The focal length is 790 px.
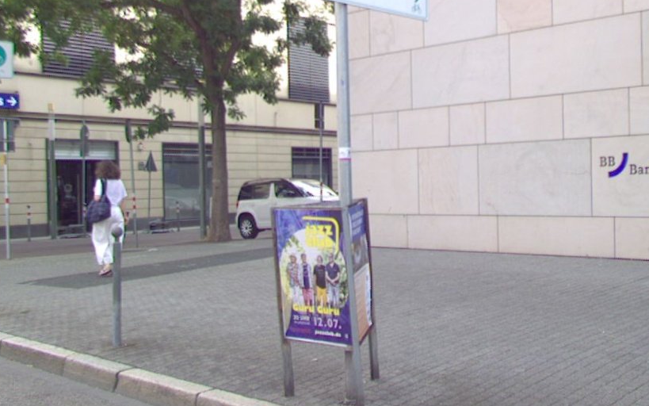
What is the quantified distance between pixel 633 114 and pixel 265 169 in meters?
27.6

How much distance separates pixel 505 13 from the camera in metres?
12.0

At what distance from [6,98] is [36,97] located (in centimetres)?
123

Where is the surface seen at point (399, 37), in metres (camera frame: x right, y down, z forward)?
(1.33, -2.80, 13.66)

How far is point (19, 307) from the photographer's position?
9.87 metres

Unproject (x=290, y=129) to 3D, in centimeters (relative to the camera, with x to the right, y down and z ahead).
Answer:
(-155, -346, 3863)

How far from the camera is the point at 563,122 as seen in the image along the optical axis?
37.4 ft

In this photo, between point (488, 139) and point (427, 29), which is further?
point (427, 29)

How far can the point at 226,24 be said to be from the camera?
17.8 m

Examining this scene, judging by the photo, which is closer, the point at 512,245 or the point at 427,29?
the point at 512,245

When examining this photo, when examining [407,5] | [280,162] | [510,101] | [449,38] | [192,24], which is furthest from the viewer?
[280,162]

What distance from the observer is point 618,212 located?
35.5ft

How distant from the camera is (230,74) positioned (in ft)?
67.4

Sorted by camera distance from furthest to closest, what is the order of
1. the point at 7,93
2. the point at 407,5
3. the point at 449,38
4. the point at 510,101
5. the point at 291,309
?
the point at 7,93 > the point at 449,38 > the point at 510,101 > the point at 291,309 > the point at 407,5

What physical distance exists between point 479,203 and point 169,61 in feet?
36.8

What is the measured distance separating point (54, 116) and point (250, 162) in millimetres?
9655

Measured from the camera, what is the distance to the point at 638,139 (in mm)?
10566

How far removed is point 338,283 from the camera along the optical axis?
16.1 feet

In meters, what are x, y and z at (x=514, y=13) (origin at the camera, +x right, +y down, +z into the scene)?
(2.95, -2.84, 11.92)

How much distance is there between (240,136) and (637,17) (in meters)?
26.9

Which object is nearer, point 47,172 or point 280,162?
point 47,172

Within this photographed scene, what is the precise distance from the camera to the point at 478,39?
12431 millimetres

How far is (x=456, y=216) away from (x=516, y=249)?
1.25 metres
